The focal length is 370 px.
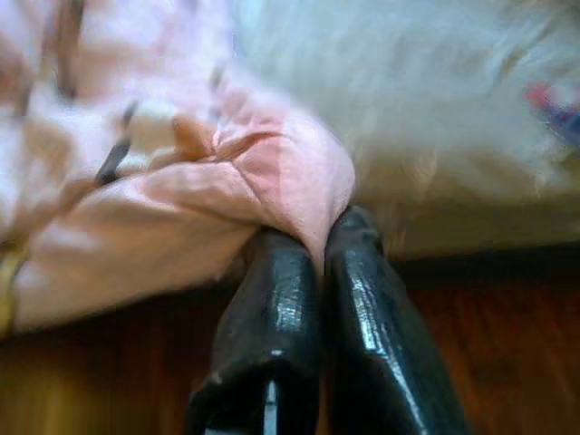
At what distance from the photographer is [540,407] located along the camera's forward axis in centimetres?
82.1

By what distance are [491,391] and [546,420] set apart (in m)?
0.129

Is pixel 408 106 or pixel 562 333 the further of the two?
pixel 562 333

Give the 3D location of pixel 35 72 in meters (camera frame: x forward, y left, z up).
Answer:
(0.381, 0.264, 0.150)

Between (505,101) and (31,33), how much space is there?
594mm

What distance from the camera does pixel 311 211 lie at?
77 millimetres

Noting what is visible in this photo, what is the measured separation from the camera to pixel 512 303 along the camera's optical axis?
89.0cm

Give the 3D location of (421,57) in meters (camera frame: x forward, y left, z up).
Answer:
(0.547, -0.198, 0.238)

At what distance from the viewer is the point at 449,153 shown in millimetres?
480

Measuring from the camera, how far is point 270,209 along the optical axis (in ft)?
0.263

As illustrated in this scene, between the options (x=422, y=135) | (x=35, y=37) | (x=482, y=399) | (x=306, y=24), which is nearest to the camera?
(x=35, y=37)

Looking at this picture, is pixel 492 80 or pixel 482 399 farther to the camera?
pixel 482 399

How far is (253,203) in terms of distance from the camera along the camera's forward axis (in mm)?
89

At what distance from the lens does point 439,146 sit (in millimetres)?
481

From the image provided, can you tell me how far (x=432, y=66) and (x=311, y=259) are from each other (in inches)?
22.05

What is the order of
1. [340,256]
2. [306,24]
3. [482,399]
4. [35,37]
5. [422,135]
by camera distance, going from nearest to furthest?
[340,256]
[35,37]
[422,135]
[306,24]
[482,399]

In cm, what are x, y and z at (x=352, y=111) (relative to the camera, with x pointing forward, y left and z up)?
(50.1, -8.7, 14.4)

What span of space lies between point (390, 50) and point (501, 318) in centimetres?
68.1

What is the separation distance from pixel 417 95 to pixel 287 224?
1.650 ft

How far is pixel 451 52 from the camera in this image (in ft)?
1.809

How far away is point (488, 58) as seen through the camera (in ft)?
1.794

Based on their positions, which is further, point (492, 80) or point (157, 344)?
point (157, 344)

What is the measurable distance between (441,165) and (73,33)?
0.475 m
